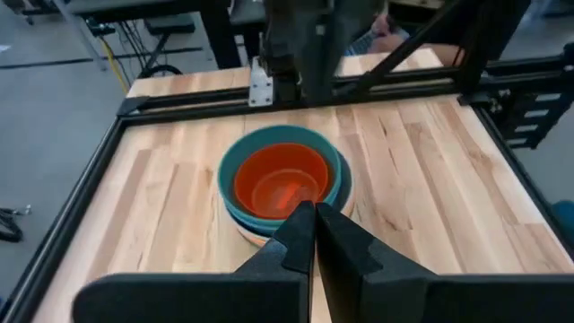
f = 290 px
Using depth, how far is point (243, 253) from point (403, 53)? Roughly is fine.
18 inches
Would you say the red-orange bowl at (282, 182) or point (29, 29) is farther from the camera?
point (29, 29)
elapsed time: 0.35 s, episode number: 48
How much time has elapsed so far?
0.35 s
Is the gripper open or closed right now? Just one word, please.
Closed
Point (248, 129) is how far from the red-orange bowl at (282, 182)? Roughly is fine.
9 inches
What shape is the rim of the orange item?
Round, like a circle
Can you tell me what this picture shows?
A robot's wrist camera looks down past dark gripper fingers at a stack of colorful bowls on a wooden tabletop with a black metal frame.
What's the distance from my viewpoint to point (248, 129)? Roughly is fine.
23 inches
